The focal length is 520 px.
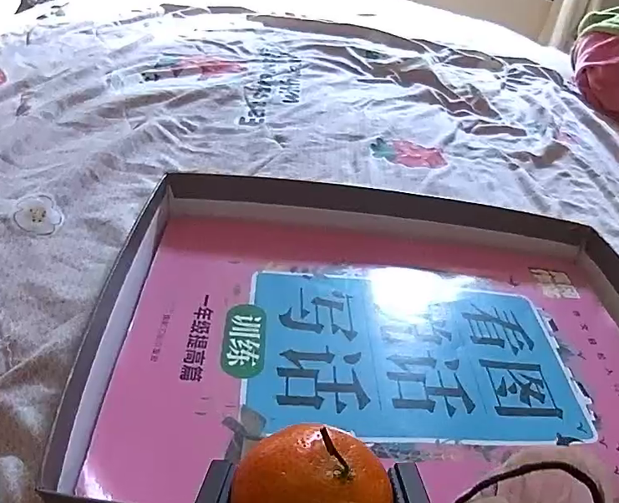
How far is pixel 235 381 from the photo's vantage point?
216 mm

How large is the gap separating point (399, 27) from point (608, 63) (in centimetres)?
41.6

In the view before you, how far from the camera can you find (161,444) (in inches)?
7.14

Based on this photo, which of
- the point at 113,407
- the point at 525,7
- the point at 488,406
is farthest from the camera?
the point at 525,7

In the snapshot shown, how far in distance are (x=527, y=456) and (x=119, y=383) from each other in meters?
0.162

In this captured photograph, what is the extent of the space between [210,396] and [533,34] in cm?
313.7

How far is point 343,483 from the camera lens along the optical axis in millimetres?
93

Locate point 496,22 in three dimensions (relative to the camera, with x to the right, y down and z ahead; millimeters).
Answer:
(1050, -1366, 2645)

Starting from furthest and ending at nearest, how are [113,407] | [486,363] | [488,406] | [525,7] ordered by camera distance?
[525,7] > [486,363] > [488,406] > [113,407]

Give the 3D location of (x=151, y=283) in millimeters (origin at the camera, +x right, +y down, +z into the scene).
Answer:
(-83, 15, 264)

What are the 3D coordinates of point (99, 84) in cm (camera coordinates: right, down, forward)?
(-21.2, -17.8, 48.2)

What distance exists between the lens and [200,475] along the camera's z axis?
17.2 centimetres

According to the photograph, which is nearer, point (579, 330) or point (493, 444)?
point (493, 444)

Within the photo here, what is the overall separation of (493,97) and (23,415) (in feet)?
2.222

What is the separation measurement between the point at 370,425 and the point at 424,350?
0.058 metres

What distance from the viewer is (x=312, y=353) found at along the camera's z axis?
0.236 metres

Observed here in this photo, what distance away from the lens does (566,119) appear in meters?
0.666

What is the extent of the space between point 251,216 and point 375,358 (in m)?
0.134

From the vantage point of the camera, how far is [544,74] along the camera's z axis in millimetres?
853

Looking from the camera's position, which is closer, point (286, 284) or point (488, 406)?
point (488, 406)

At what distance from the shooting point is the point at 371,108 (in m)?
0.539

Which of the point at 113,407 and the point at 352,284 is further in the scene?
the point at 352,284

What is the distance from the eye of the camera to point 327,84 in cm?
57.6
